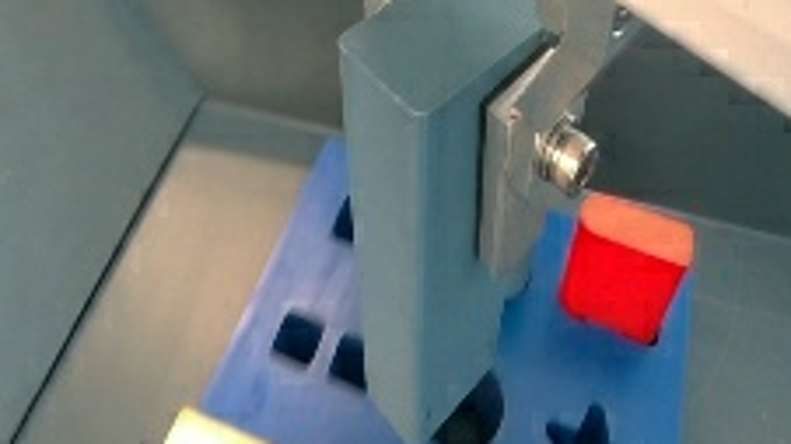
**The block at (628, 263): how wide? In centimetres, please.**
5.1

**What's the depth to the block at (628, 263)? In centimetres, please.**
26.1

